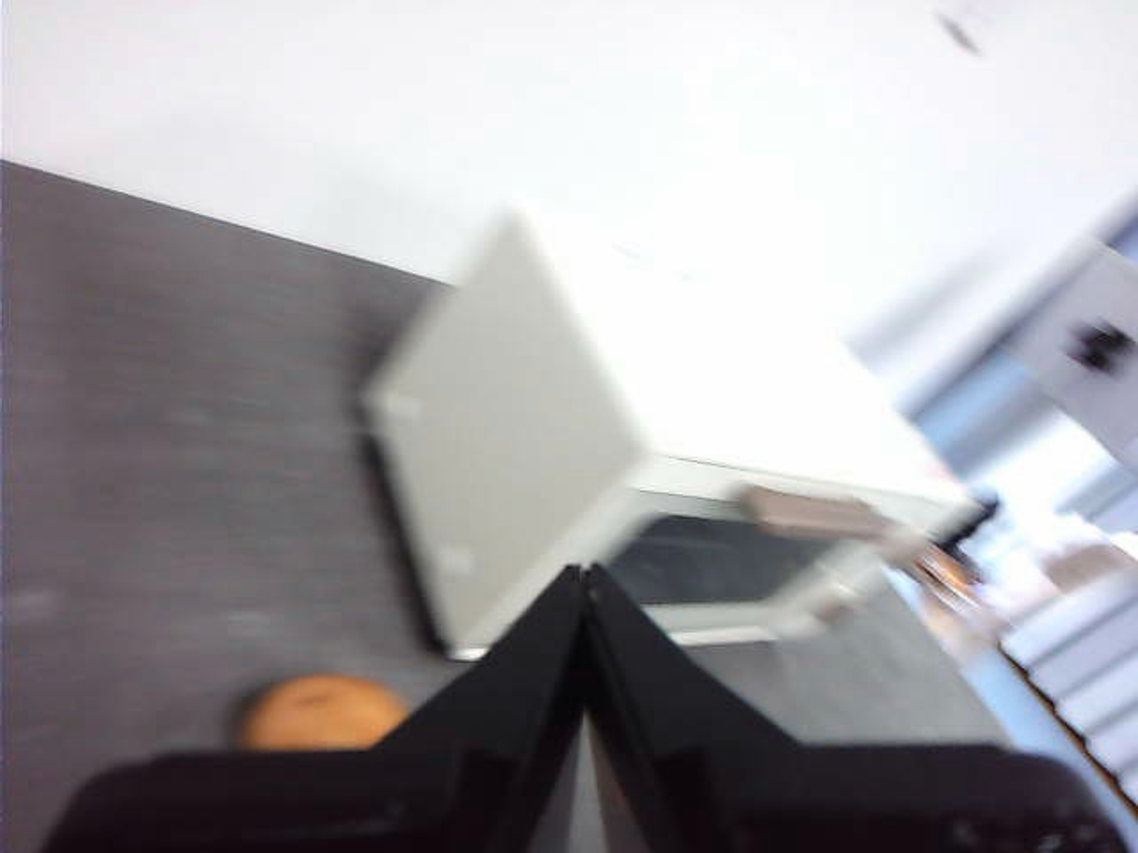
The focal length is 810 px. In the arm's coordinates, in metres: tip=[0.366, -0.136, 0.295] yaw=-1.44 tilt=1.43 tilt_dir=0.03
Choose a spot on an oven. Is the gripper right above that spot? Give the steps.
Oven: pixel (532, 427)
Where the gripper would land: below the picture
Gap right in the picture: about 0.043 m
Gap up in the picture: about 0.255 m
Picture right, in the arm's axes = (cos(yaw), sin(yaw)) = (cos(-1.44), sin(-1.44)) = (0.130, -0.991)
Picture up, in the arm's axes = (-sin(yaw), cos(yaw)) = (0.991, 0.130)
Move = gap right * picture right + gap up * picture up = 0.043 * (0.130, -0.991) + 0.255 * (0.991, 0.130) = (0.258, -0.009) m
Goal = tip + move = (0.366, -0.136) + (0.258, -0.009) = (0.624, -0.145) m
Length of the move = sqrt(0.258^2 + (-0.009)^2) = 0.258 m
Lined up (within 0.02 m)? 0.258 >= 0.02, so no
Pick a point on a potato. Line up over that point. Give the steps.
Potato: pixel (320, 713)
Where the gripper would land: below the picture
Gap right in the picture: about 0.012 m
Gap up in the picture: about 0.144 m
Picture right, in the arm's axes = (cos(yaw), sin(yaw)) = (cos(-1.44), sin(-1.44)) = (0.130, -0.991)
Picture up, in the arm's axes = (-sin(yaw), cos(yaw)) = (0.991, 0.130)
Move = gap right * picture right + gap up * picture up = 0.012 * (0.130, -0.991) + 0.144 * (0.991, 0.130) = (0.144, 0.007) m
Goal = tip + move = (0.366, -0.136) + (0.144, 0.007) = (0.510, -0.129) m
Length of the move = sqrt(0.144^2 + 0.007^2) = 0.144 m
Already lined up (within 0.02 m)? 0.144 >= 0.02, so no
